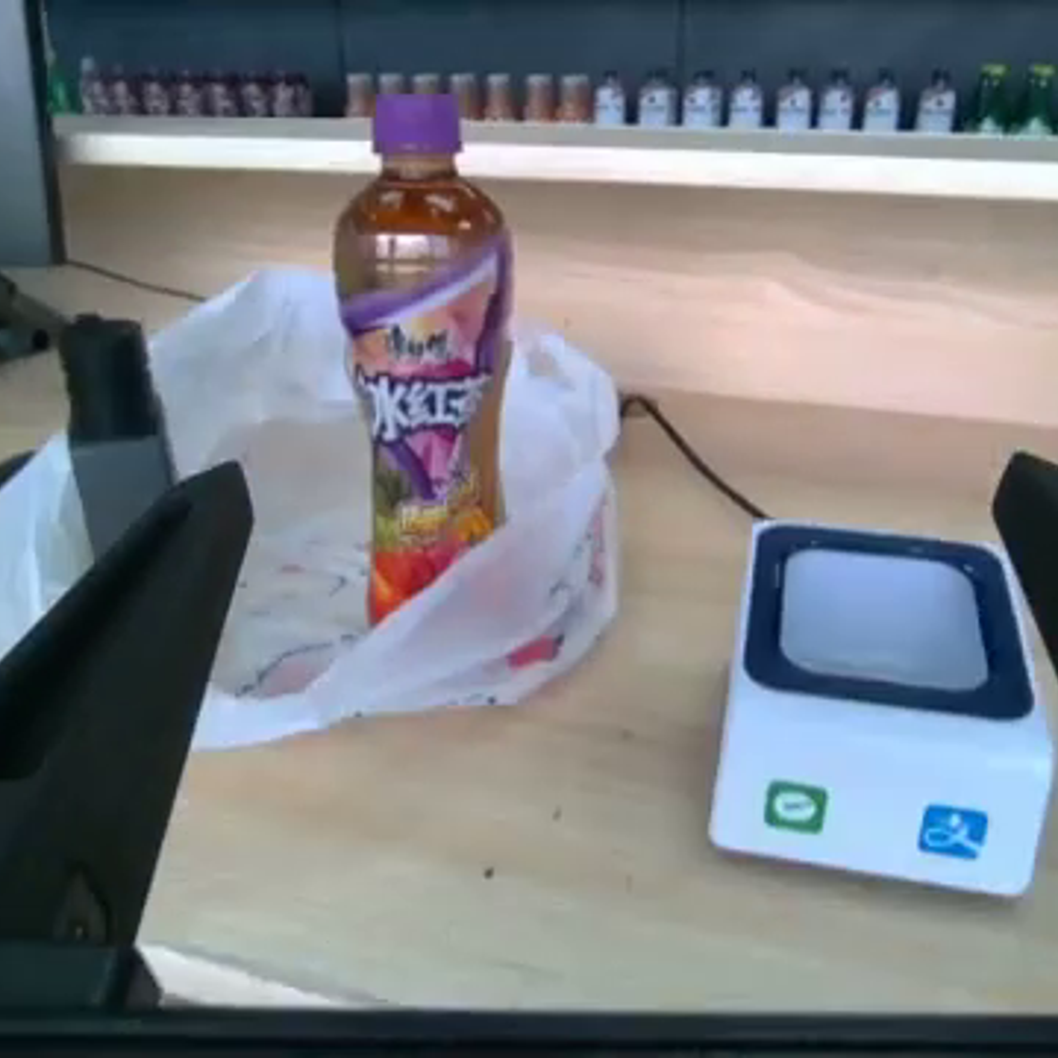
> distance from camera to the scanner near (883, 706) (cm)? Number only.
28.9
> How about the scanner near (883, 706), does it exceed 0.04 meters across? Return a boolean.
true
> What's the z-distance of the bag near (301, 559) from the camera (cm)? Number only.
47.3
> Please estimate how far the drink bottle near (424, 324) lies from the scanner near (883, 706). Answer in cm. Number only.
19.0
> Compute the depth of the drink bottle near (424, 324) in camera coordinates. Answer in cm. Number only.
32.2
